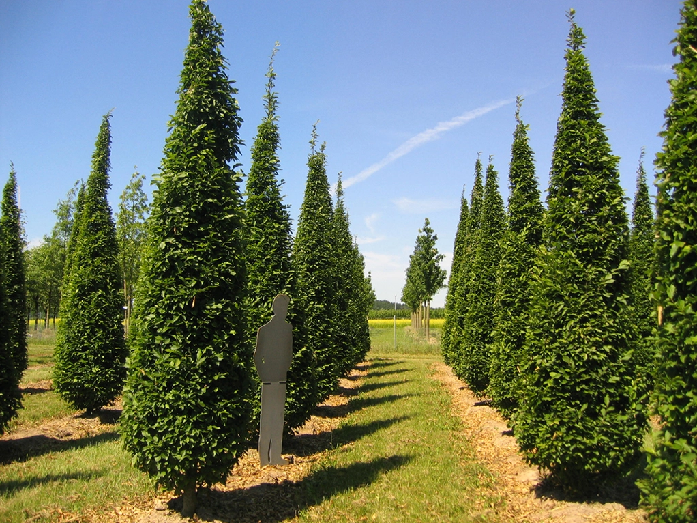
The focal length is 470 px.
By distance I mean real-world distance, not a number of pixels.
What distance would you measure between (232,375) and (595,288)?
5.08 meters

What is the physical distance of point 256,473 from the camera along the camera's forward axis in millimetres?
8132

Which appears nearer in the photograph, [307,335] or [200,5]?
[200,5]

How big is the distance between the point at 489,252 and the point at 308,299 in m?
5.57

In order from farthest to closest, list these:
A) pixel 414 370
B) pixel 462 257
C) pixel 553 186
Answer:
pixel 414 370 → pixel 462 257 → pixel 553 186

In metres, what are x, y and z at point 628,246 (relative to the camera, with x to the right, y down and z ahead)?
(4.06, -0.21, 6.87)

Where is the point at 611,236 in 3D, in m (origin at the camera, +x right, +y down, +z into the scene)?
(3.68, -0.35, 6.63)

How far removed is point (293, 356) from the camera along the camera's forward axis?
932 centimetres

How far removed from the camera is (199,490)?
6.19 m

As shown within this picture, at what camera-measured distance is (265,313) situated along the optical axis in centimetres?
901

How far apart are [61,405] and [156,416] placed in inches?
377

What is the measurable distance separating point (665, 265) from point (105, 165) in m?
13.2

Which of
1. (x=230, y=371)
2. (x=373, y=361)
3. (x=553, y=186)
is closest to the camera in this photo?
(x=230, y=371)

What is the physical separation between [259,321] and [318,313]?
4.58 metres

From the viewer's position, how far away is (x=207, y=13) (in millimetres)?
6938

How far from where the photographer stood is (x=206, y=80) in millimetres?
6672

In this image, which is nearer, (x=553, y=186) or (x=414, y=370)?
(x=553, y=186)

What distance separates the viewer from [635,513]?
19.3 ft

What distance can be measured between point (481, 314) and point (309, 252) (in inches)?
209

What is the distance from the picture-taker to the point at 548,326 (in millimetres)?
6813

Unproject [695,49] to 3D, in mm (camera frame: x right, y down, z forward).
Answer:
(3042, -1854, 4145)

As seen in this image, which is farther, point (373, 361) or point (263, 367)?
point (373, 361)

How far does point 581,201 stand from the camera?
6.85 meters
